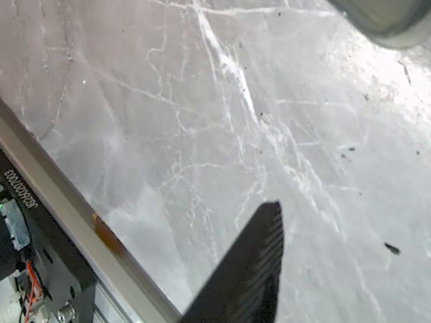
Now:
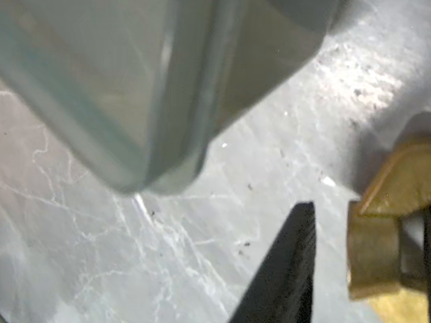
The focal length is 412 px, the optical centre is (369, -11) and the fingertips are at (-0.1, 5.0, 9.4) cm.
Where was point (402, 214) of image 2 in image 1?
out of view
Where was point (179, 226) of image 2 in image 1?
[285, 127]
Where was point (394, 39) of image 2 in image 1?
out of view
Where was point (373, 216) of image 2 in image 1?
out of view
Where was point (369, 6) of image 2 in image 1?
out of view
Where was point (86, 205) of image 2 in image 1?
[193, 102]
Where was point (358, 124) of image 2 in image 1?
out of view
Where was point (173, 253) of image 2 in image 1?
[274, 151]
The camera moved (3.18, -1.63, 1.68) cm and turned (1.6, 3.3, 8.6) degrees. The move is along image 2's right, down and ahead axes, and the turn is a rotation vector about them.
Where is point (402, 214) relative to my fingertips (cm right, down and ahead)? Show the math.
In image 1: out of view, so can't triangulate
Depth by eye ≈ 9.1 cm
Right of the camera ≈ 0.7 cm
Down from the camera ≈ 4.6 cm
From the fingertips = (right, down, depth) − fingertips = (0.7, 4.6, 9.1) − (-0.1, 5.0, 9.4) = (0.8, -0.4, -0.3) cm
If I closed now, would that point be between the fingertips? yes
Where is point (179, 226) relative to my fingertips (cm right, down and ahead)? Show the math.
In image 1: (285, 127)
Lens distortion: small
With the camera's turn undone = (285, 127) rotated by (-1.6, -3.3, -8.6) degrees = (282, 155)
Shift in x = 282 − 179 = 103 px
Pixels from centre = 282 − 369 = -87 px
Depth = (focal length × move right − pixels from centre × move ahead) ÷ shift = (412 × 3.18 − (-87) × 1.68) ÷ 103 = (1310.16 − (-146.16)) ÷ 103 = 1456.32 ÷ 103 = 14.1 cm
Right of the camera ≈ -6.5 cm
Down from the camera ≈ 7.5 cm
From the fingertips = (right, down, depth) − fingertips = (-6.5, 7.5, 14.1) − (-0.1, 5.0, 9.4) = (-6.4, 2.5, 4.7) cm
If I closed now, would that point be between the fingertips? no
